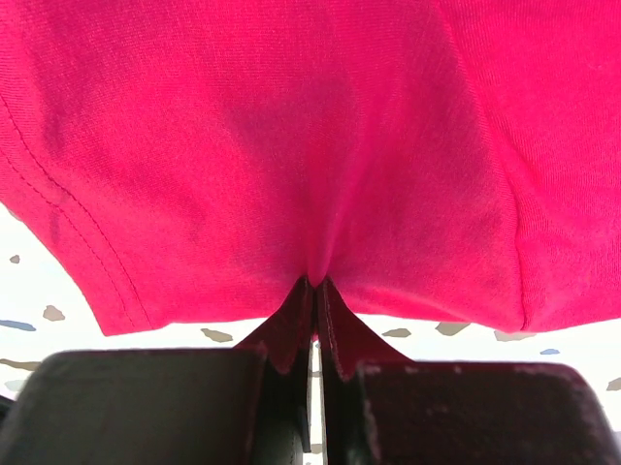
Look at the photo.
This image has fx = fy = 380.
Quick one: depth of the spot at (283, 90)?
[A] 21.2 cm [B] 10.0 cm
B
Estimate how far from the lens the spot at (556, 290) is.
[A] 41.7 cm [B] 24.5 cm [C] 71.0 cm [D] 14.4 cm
D
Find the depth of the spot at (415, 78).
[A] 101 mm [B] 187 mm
A
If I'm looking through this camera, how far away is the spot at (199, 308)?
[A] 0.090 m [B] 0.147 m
B
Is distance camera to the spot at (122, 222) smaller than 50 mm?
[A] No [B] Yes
A
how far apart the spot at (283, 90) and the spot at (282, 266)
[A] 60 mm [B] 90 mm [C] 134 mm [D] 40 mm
A
